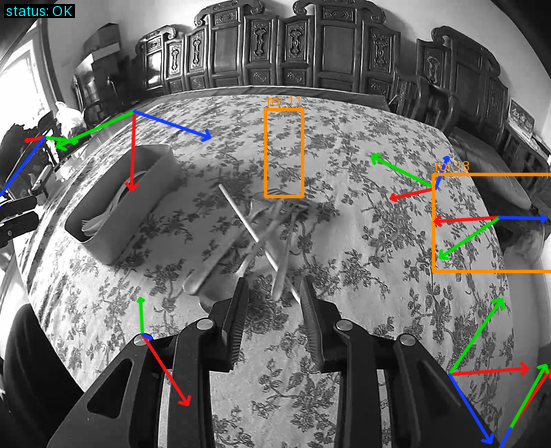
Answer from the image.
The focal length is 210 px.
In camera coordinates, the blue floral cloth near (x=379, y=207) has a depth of 25.9 cm.
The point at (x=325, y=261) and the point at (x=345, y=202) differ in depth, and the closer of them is the point at (x=325, y=261).
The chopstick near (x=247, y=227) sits 24.2 cm from the camera.
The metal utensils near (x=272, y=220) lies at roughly 25.4 cm from the camera.
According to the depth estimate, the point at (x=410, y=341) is 6.2 cm from the camera.
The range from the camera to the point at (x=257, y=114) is 46.4 cm.
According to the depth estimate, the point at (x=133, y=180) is 30.6 cm from the camera.
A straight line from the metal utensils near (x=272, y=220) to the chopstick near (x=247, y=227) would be 3.2 cm long.
